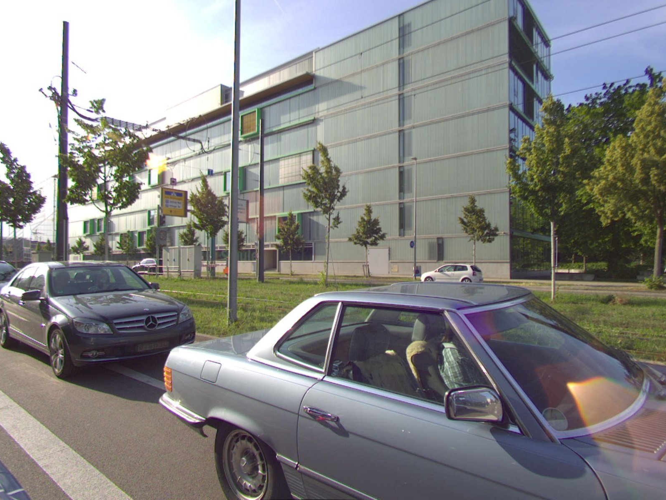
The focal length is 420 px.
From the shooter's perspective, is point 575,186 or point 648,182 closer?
point 575,186

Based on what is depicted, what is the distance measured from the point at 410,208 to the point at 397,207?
153cm

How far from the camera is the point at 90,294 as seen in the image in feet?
21.6

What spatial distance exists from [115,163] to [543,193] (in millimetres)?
13554

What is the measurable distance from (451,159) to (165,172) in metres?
51.6

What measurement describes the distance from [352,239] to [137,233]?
5276cm

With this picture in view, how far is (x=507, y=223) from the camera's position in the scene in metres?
35.9

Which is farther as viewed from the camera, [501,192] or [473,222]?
[501,192]

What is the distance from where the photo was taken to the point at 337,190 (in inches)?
800

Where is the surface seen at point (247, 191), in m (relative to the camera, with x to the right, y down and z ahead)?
(-11.91, -7.95, 57.16)

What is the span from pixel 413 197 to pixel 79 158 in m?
33.3

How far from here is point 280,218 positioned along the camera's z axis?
51.8 m

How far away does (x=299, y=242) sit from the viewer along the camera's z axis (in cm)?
4347

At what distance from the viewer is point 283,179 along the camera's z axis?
5255cm

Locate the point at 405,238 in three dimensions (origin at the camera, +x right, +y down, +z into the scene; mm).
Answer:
(7164, -1152, 41793)

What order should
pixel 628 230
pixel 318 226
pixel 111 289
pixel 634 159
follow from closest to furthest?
pixel 111 289
pixel 634 159
pixel 628 230
pixel 318 226

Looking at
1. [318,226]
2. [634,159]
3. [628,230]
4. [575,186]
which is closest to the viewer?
[575,186]

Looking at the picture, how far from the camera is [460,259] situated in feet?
126

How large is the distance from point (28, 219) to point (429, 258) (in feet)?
104

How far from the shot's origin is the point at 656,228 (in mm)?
30196

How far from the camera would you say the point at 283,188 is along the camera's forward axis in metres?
52.4

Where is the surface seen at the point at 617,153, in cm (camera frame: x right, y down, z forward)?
(1559, -513, 2361)

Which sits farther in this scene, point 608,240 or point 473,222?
point 608,240
